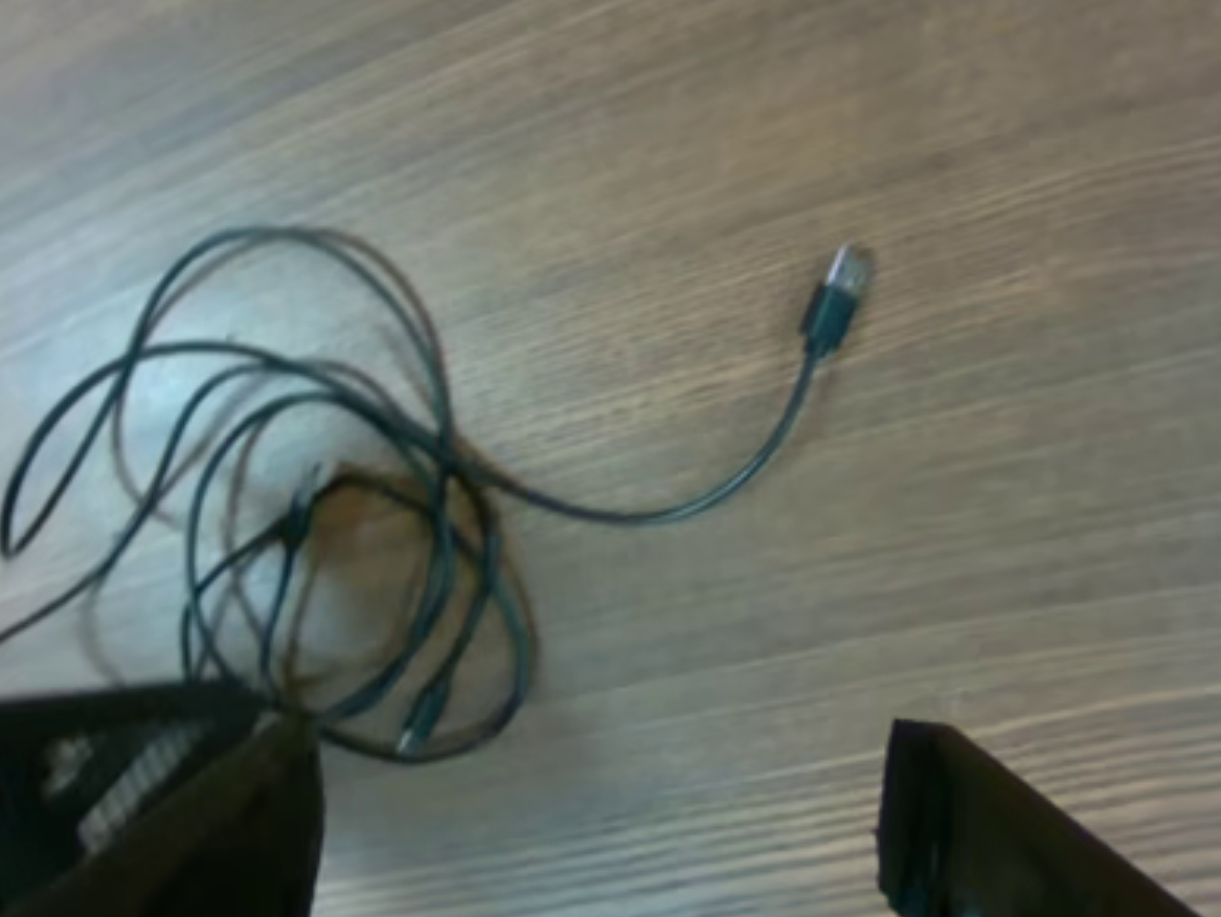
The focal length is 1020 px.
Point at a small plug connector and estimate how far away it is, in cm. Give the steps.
Position in the image: (833, 303)
Edges: (810, 352), (861, 251)
Size in pixels = sqrt((861 - 810)^2 + (352 - 251)^2) = 113 px
Real size: about 3.6 cm
Distance from the camera = focal length * real size / size in pixels = 1020 * 3.6 / 113 = 32.5 cm
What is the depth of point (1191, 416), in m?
0.29
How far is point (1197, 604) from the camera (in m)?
0.29
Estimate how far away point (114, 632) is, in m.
0.39
